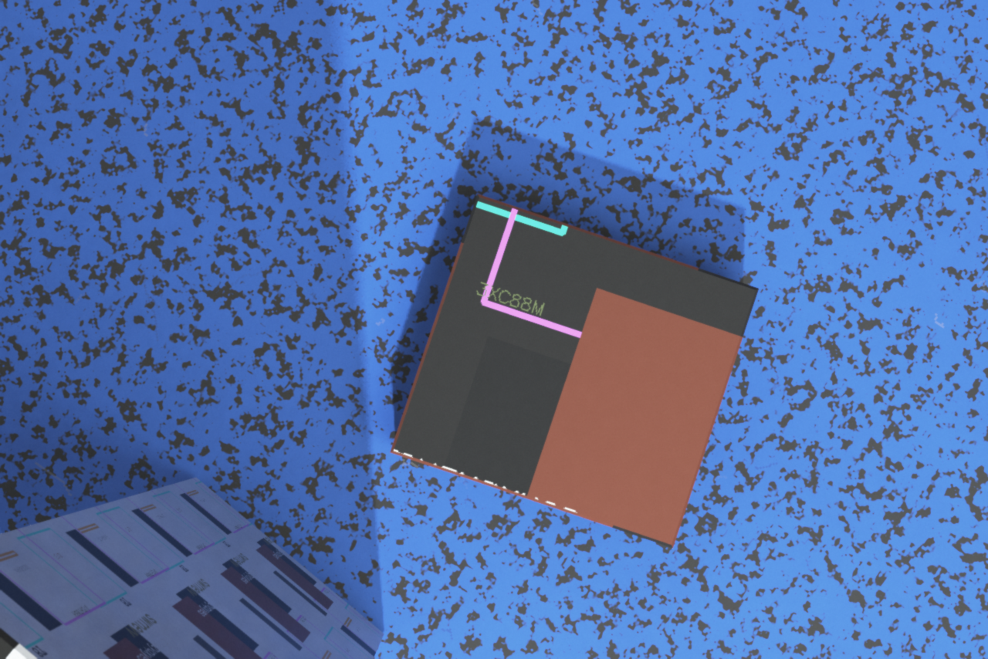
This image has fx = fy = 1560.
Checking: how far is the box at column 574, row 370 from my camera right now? 16.5 in
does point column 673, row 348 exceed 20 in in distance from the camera no
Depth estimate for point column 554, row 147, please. 17.7 in
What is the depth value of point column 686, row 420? 16.5 in
